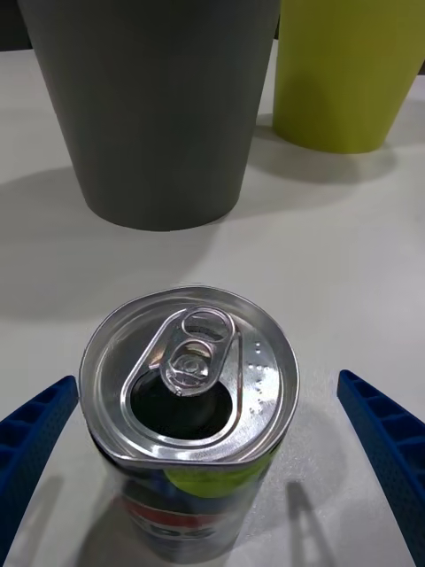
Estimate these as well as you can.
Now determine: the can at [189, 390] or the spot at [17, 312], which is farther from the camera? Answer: spot at [17, 312]
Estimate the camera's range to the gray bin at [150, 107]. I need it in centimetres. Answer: 22.6
